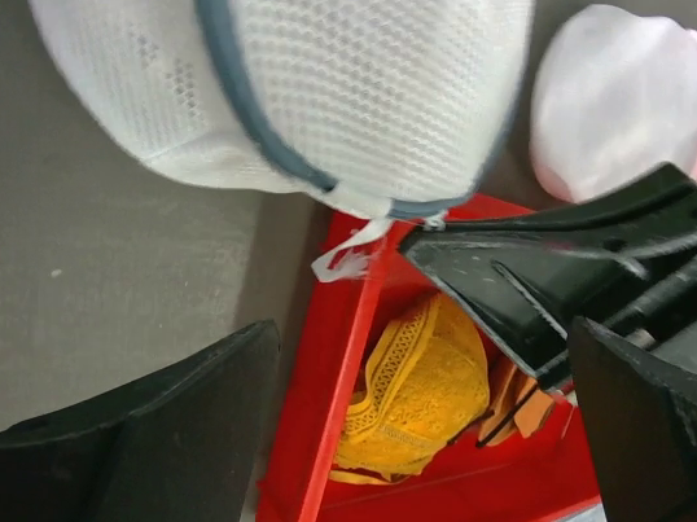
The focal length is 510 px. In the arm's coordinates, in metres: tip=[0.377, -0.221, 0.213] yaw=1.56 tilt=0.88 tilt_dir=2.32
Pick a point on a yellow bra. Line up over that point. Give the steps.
Yellow bra: at (417, 389)
Going straight down, the gripper lands at: (203, 223)
Gap right in the picture ~ 0.113 m
Gap up in the picture ~ -0.130 m
Picture right, in the arm's axes = (cos(yaw), sin(yaw)) = (cos(1.56), sin(1.56)) = (0.011, 1.000)
Picture up, in the arm's axes = (-sin(yaw), cos(yaw)) = (-1.000, 0.011)
Move = gap right * picture right + gap up * picture up = 0.113 * (0.011, 1.000) + (-0.130) * (-1.000, 0.011) = (0.131, 0.112) m
Goal = tip + move = (0.377, -0.221) + (0.131, 0.112) = (0.508, -0.109) m
Length of the move = sqrt(0.131**2 + 0.112**2) = 0.172 m
Lined up before the move (within 0.02 m)? 0.172 >= 0.02, so no
